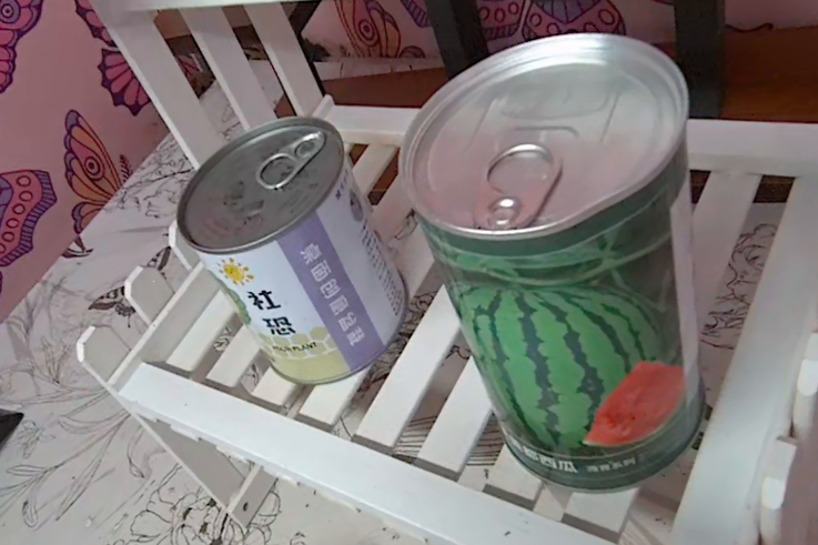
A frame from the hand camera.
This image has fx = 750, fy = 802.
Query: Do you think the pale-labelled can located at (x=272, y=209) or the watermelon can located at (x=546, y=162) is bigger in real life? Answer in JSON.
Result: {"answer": "watermelon can"}
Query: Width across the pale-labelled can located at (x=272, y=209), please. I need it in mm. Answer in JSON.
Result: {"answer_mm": 61}
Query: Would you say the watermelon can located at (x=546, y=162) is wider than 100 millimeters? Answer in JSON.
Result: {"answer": false}
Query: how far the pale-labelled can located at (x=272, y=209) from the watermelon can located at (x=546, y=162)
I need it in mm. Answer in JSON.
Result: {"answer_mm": 128}
